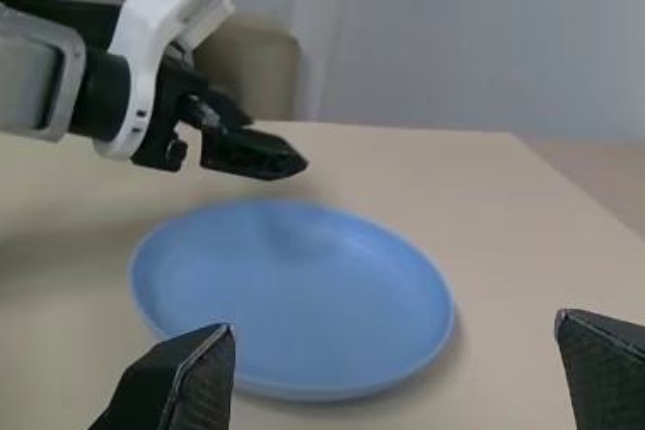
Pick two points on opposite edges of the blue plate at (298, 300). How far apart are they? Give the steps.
Physical size ≈ 18.6 cm
Edges: (135, 300), (451, 300)
Size in pixels = 451 − 135 = 316 px
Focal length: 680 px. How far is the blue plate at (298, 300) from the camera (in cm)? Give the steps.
Depth = focal length × physical size / size in pixels = 680 × 18.6 / 316 = 40.0 cm
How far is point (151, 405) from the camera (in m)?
0.071
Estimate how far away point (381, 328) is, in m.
0.403
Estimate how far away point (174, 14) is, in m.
0.374
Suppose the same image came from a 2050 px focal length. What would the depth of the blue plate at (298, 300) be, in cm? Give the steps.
Depth = focal length × physical size / size in pixels = 2050 × 18.6 / 316 = 120.7 cm
